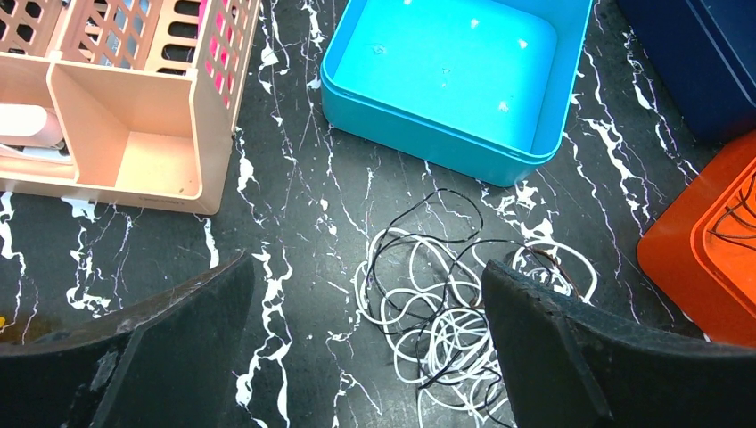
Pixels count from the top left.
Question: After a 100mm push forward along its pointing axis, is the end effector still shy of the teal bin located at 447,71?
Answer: Yes.

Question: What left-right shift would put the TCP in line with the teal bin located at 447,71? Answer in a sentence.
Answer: The lateral shift required before the jaws line up with the teal bin located at 447,71 is 7.2cm to the right.

